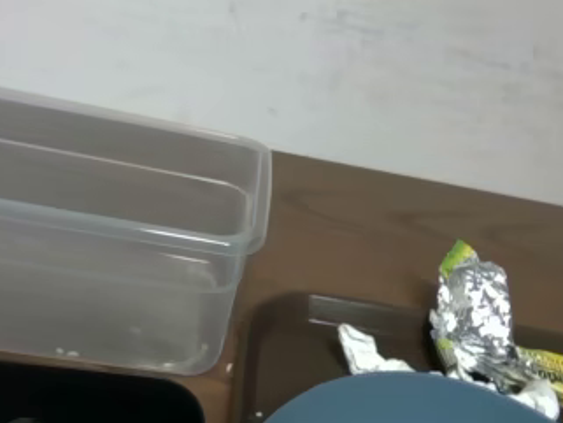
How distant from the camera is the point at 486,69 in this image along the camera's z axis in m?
0.582

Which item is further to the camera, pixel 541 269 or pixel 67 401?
pixel 541 269

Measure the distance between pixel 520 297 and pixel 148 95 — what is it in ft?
1.333

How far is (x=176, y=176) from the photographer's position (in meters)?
0.383

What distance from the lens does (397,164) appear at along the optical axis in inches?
24.81

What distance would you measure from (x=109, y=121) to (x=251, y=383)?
18.5cm

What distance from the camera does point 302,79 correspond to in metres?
0.587

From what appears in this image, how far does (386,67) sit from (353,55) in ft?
0.120

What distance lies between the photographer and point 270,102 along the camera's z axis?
597 mm

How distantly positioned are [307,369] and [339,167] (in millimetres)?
321

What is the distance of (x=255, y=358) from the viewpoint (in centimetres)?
34.0

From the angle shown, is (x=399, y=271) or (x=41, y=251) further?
(x=399, y=271)

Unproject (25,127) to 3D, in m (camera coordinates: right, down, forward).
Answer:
(-0.161, -0.052, 0.371)

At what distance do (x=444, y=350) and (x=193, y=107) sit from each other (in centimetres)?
37.0

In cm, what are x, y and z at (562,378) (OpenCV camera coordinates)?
(18.9, 11.2, 36.6)

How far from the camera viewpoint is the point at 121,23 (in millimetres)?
563

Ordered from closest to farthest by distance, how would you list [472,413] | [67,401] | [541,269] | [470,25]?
[67,401] → [472,413] → [541,269] → [470,25]

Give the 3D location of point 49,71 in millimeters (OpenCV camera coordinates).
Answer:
(-227, -137, 582)

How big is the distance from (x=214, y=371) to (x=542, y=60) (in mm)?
468

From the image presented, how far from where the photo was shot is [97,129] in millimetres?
371

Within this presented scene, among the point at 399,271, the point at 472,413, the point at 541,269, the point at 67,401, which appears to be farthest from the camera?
the point at 541,269

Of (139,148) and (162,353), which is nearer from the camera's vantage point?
(162,353)

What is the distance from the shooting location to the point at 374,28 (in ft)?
1.852
